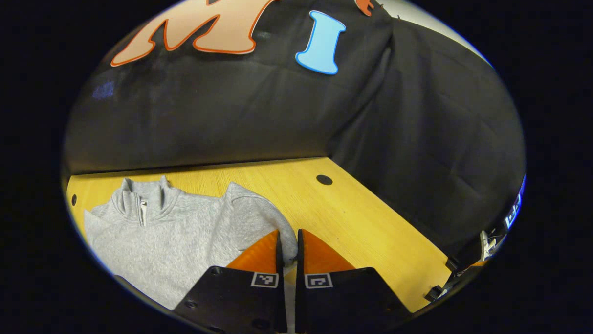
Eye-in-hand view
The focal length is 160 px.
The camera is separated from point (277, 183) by 15.5 inches.
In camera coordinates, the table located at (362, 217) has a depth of 14.0 inches.
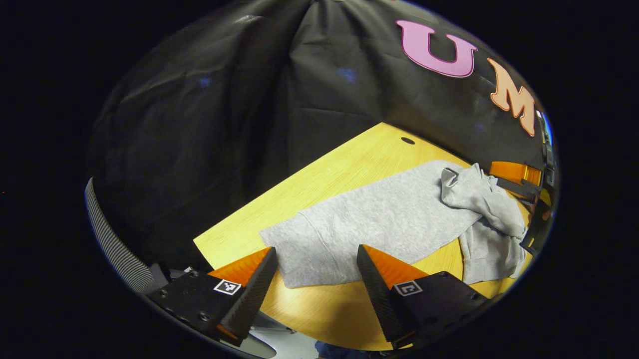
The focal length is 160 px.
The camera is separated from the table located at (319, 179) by 10.4 inches.
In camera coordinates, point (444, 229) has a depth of 7.6 inches.
